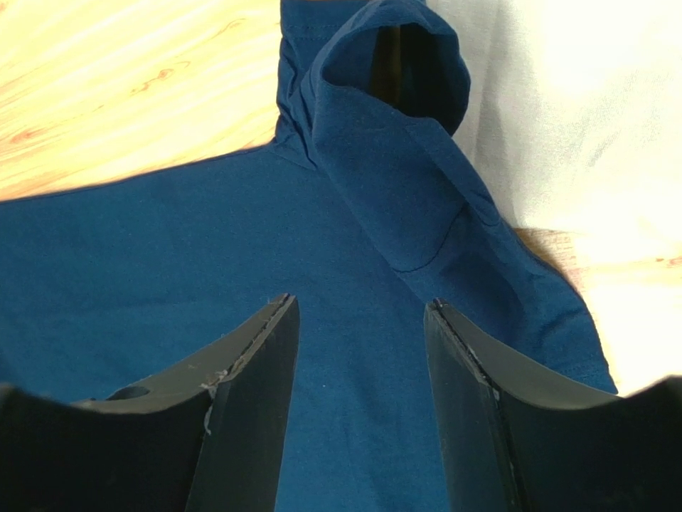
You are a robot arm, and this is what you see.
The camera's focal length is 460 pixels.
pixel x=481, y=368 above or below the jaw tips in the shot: below
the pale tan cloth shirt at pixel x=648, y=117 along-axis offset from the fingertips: 7.2 cm
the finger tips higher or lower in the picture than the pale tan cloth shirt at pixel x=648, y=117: lower
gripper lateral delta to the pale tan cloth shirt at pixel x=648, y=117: right by 11.3 cm
